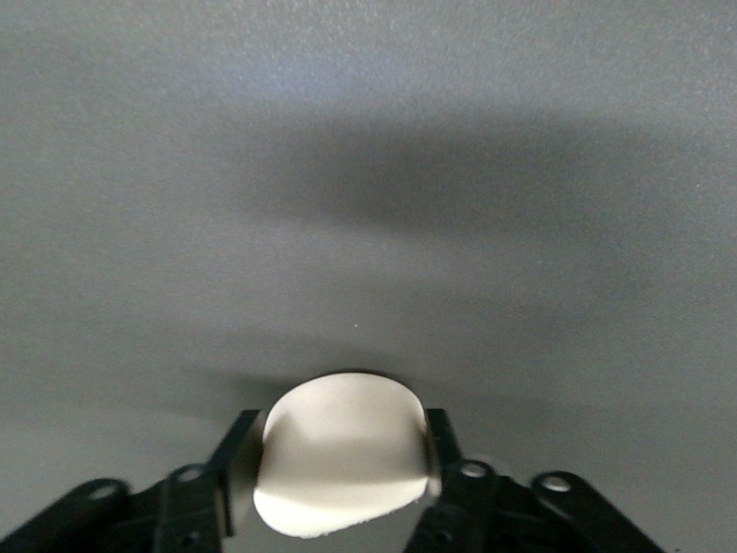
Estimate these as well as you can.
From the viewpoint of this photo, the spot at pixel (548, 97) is 117mm away.
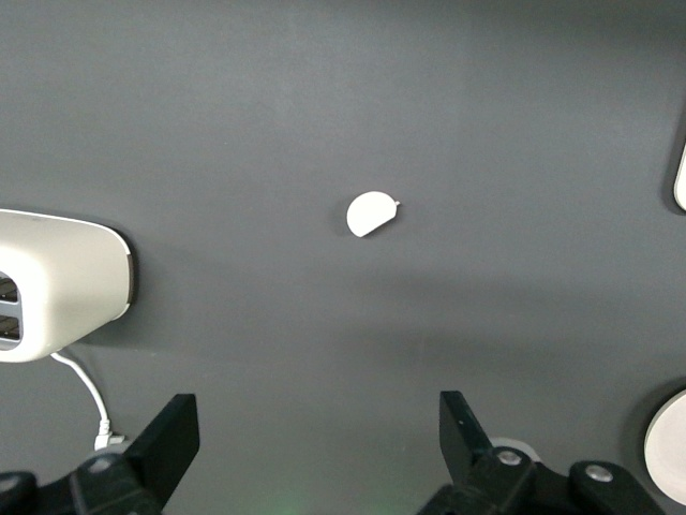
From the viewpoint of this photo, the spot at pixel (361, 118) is 503mm away.
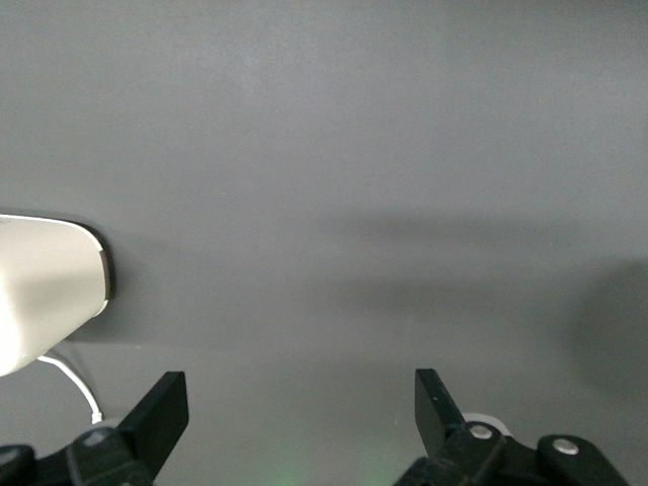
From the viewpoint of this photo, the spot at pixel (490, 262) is 495mm away.
